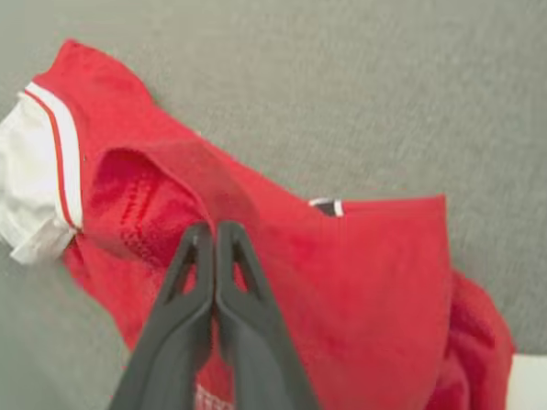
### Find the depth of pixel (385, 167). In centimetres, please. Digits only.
21.7

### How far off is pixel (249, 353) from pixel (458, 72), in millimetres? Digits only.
195

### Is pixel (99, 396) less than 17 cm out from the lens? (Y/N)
N

